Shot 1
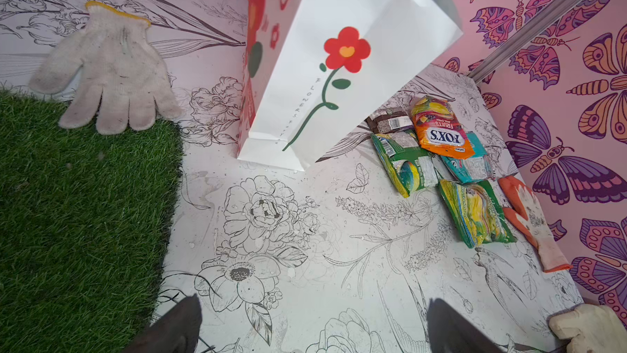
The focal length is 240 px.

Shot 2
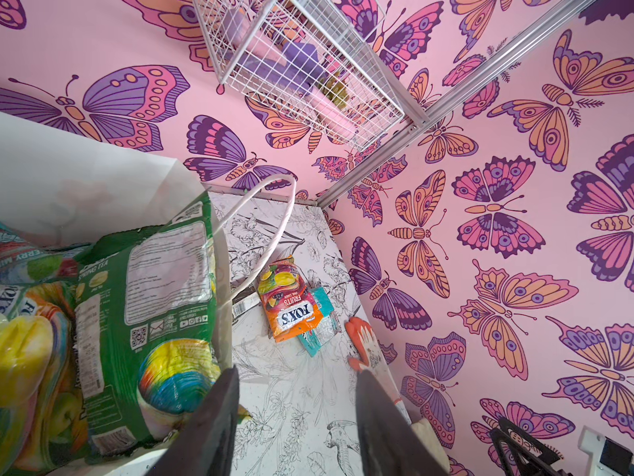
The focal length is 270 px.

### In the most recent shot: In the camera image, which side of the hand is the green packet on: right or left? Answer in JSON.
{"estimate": "left"}

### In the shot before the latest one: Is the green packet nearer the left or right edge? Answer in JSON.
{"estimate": "right"}

